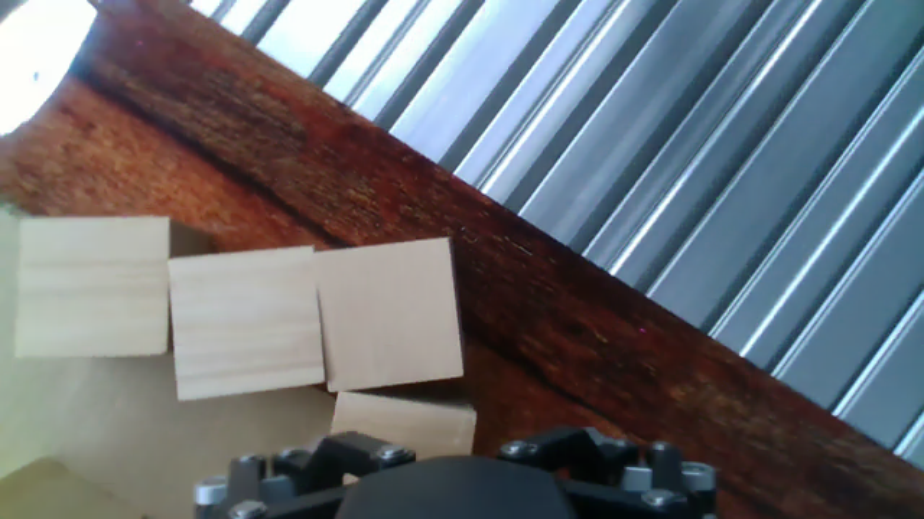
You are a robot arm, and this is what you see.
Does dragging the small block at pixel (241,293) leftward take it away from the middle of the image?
Yes
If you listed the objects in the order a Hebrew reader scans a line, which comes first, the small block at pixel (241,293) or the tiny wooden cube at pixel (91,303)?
The small block
